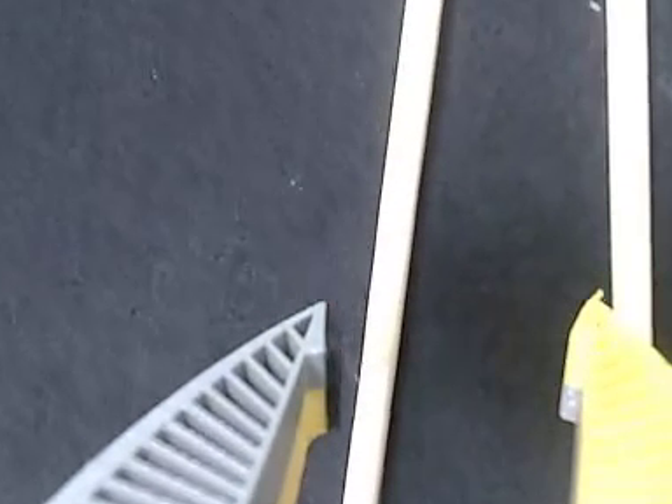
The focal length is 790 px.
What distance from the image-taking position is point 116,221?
144 millimetres

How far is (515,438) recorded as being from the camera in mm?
127

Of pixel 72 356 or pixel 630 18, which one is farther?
pixel 72 356

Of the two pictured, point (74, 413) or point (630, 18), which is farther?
point (74, 413)

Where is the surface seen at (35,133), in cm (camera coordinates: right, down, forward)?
(-5.4, -2.1, 14.6)

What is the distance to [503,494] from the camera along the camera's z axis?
129 millimetres

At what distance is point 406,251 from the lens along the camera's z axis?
0.128m

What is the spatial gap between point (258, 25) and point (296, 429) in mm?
65

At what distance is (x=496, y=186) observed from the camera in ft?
0.402

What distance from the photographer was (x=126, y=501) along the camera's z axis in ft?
0.300

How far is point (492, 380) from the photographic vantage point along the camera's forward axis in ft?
0.417

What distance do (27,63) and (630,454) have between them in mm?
119

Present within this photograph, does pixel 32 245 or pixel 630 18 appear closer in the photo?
pixel 630 18

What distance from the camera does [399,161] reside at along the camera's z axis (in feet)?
0.414

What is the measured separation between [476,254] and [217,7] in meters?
0.059

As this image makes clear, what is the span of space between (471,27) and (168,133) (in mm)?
55

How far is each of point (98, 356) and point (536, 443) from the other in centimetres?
7.9

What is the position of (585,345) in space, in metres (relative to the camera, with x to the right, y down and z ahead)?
(0.038, 0.014, 0.120)

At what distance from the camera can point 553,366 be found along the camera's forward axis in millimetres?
124

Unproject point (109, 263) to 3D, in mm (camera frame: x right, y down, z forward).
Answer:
(-41, 2, 145)
